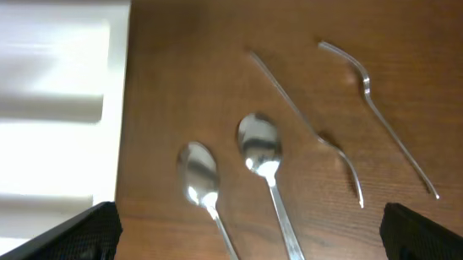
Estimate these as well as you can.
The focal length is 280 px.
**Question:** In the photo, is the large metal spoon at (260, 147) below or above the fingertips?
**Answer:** above

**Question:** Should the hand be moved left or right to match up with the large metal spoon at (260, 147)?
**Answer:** right

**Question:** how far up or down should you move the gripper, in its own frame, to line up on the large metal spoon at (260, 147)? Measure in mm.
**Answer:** down: 77 millimetres

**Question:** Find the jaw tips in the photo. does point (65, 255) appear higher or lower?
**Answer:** lower

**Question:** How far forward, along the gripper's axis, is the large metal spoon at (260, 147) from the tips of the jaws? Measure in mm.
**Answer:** about 174 millimetres

